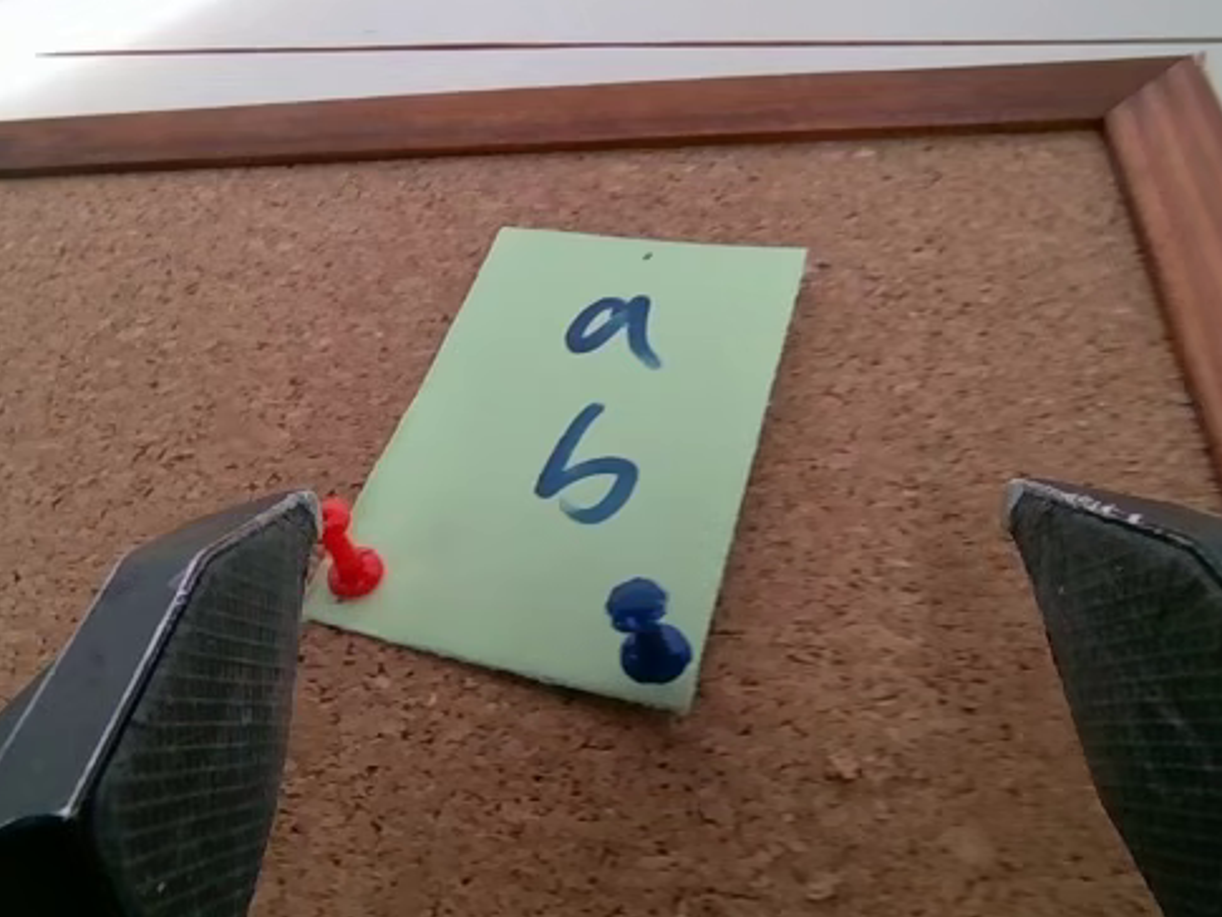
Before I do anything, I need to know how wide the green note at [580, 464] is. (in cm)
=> 5.1 centimeters
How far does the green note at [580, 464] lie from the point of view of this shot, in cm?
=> 14.0 centimeters
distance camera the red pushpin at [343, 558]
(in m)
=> 0.129 meters
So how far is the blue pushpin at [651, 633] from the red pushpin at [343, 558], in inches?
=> 1.6 inches
